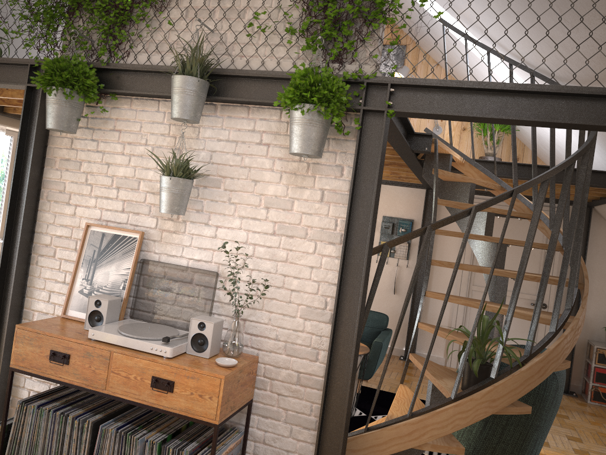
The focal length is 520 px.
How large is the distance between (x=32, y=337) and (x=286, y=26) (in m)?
2.16

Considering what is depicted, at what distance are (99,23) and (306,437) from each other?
8.85ft

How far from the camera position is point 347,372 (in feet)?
8.92

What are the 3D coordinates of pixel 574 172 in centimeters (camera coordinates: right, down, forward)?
(243, -30, 468)

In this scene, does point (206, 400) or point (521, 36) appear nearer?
point (206, 400)

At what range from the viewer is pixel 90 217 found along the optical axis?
3297mm

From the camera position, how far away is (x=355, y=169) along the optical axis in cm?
274

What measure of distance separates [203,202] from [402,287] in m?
4.86

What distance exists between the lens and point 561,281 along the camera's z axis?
311 cm

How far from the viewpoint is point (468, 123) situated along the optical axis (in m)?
7.18

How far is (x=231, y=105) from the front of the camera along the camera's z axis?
120 inches

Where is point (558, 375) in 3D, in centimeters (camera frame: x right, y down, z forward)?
(187, 125, 383)

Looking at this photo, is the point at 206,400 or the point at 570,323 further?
the point at 570,323

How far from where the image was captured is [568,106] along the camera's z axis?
248 centimetres

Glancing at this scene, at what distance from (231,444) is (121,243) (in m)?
1.32

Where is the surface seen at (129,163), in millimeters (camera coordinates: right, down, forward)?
(-1068, -255, 3235)

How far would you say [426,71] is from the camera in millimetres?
7379

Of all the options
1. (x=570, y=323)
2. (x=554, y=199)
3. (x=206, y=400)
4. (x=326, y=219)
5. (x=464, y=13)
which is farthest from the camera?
(x=464, y=13)

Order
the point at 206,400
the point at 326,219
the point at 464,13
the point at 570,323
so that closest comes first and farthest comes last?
1. the point at 206,400
2. the point at 326,219
3. the point at 570,323
4. the point at 464,13

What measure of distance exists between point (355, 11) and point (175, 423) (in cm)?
239

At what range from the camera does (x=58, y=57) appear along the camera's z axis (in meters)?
3.14

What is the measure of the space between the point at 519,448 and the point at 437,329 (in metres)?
1.69
